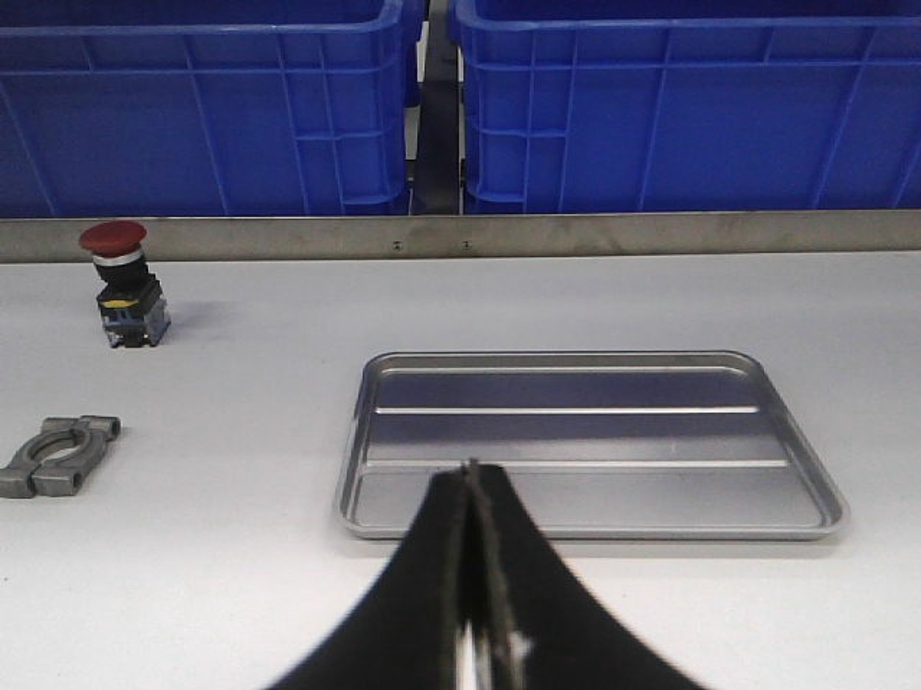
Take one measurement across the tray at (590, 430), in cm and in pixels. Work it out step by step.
Actual span ~ 23.3 cm
Edge pixels: (350, 446), (810, 446)
Span in pixels = 810 - 350 = 460 px
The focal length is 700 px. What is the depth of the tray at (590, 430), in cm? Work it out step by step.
Depth = focal length * actual span / span in pixels = 700 * 23.3 / 460 = 35.5 cm
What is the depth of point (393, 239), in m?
0.545
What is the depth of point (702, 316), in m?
0.471
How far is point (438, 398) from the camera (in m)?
0.405
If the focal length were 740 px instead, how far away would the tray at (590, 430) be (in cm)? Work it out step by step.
Depth = focal length * actual span / span in pixels = 740 * 23.3 / 460 = 37.5 cm
